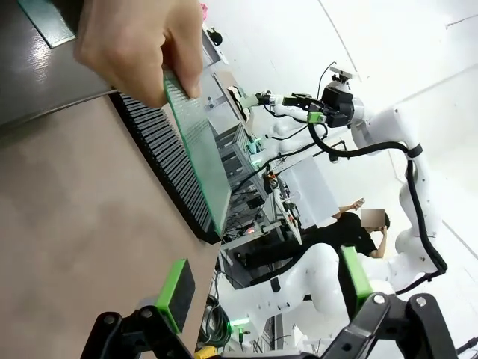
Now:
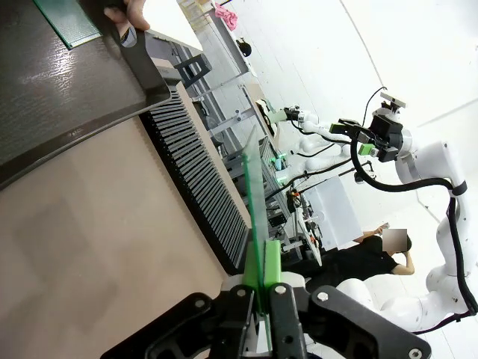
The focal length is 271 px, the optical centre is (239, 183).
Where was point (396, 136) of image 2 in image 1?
[347, 105]
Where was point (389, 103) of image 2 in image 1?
[338, 76]
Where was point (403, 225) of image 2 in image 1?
[380, 204]
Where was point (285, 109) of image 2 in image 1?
[257, 94]
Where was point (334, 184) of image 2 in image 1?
[309, 164]
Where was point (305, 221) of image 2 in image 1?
[283, 202]
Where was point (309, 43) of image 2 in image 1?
[280, 28]
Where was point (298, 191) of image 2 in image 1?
[274, 173]
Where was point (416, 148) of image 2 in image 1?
[369, 116]
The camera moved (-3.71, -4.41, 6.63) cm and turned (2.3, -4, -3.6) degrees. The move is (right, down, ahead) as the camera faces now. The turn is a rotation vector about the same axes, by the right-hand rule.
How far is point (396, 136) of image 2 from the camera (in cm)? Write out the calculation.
In image 1: (347, 105)
Lens distortion: too large to triangulate
Depth by eye ~ 54.8 cm
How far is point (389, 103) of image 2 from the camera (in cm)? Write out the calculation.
In image 1: (338, 76)
Lens distortion: too large to triangulate
Depth by eye ~ 55.5 cm
